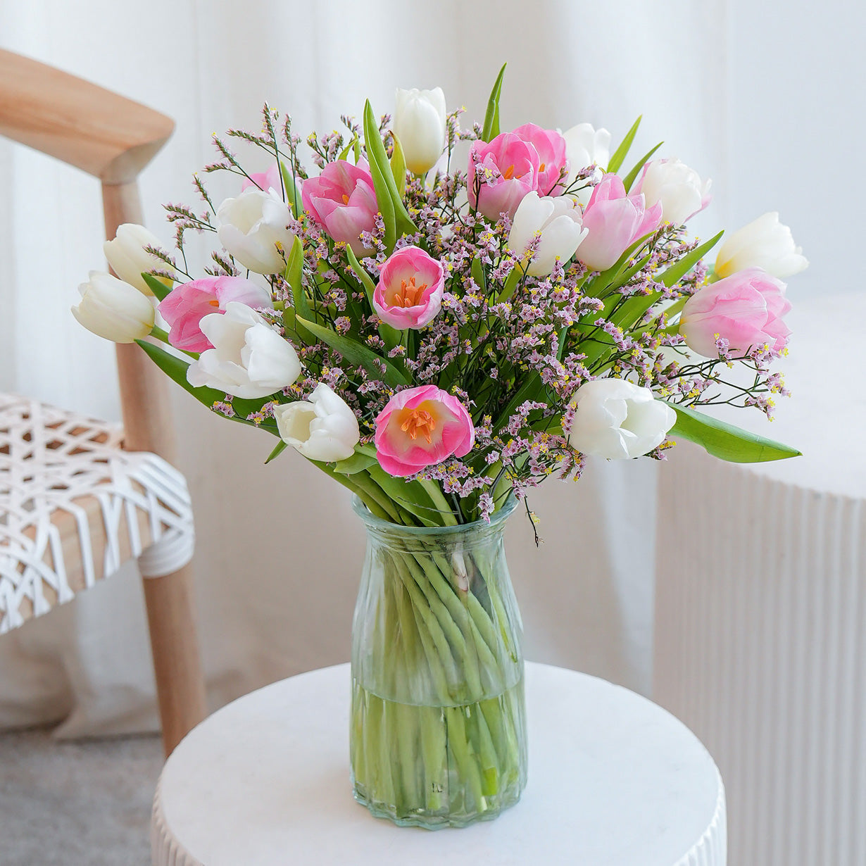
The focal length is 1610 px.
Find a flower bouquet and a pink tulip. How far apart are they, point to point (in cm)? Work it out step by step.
Flower bouquet: at (453, 379), depth ≈ 94.6 cm
Pink tulip: at (737, 315), depth ≈ 90.5 cm
Offset in the image plane ≈ 16.3 cm
Depth offset = 94.6 - 90.5 = 4.1 cm
Distance = sqrt(offset in the image plane^2 + depth offset^2) = sqrt(16.3^2 + 4.1^2) = 16.8 cm
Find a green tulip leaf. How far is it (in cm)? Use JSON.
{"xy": [384, 184], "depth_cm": 90.5}
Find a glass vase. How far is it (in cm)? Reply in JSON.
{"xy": [436, 674], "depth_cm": 100.7}
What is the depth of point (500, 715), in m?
1.031
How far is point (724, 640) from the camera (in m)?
1.313
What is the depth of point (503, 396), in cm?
95.6
